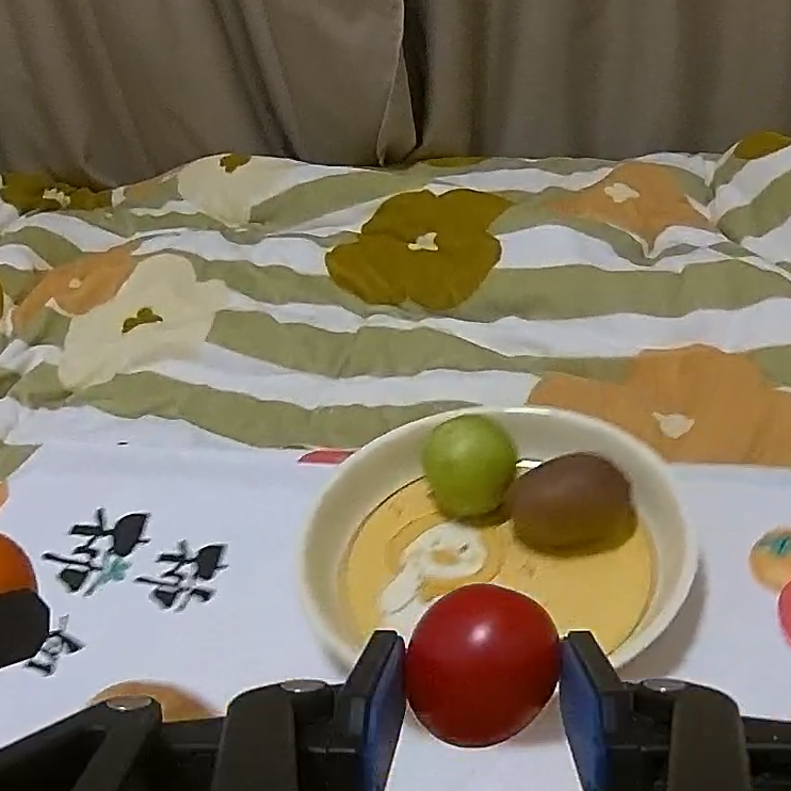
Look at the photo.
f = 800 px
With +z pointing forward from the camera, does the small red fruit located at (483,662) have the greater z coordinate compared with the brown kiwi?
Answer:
no
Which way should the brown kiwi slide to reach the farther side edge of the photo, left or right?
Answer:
left
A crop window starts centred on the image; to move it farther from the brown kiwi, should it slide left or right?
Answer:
left
